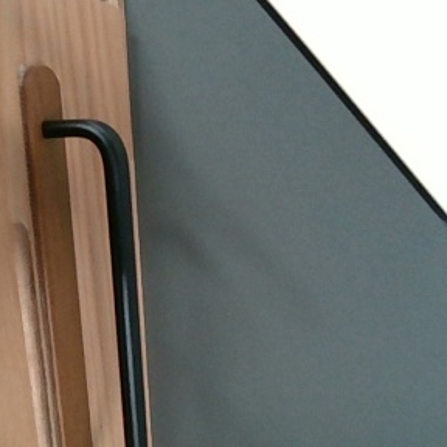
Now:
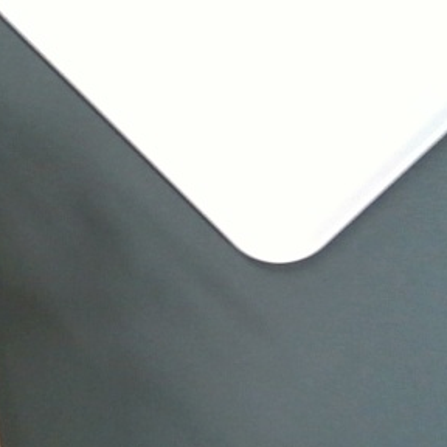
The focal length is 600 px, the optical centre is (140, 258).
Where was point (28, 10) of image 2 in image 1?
out of view
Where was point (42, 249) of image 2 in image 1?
[224, 205]
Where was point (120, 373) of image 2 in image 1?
[292, 343]
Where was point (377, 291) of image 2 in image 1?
out of view
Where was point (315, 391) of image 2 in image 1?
out of view
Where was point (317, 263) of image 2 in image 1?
out of view
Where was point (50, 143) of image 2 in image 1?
[249, 90]
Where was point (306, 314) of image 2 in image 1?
out of view
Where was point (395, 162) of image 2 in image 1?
out of view
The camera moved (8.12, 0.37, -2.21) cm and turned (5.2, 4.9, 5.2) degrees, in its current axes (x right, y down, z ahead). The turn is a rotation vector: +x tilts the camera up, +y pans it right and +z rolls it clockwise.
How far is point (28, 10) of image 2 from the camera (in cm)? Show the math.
In image 1: out of view, so can't triangulate
Depth by eye ≈ 35.6 cm
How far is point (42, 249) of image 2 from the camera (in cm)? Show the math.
In image 1: (224, 205)
Lens distortion: small
Corrected for the turn = (224, 205) rotated by (-5.2, -4.9, -5.2) degrees = (169, 255)
Disparity in x = 169 - 42 = 127 px
Pixels from centre = 169 - 140 = 29 px
Depth = (focal length · move right - pixels from centre · move ahead) / disparity = (600 · 8.12 - 29 · (-2.21)) / 127 = (4872 - (-64.09)) / 127 = 4936.09 / 127 = 38.9 cm
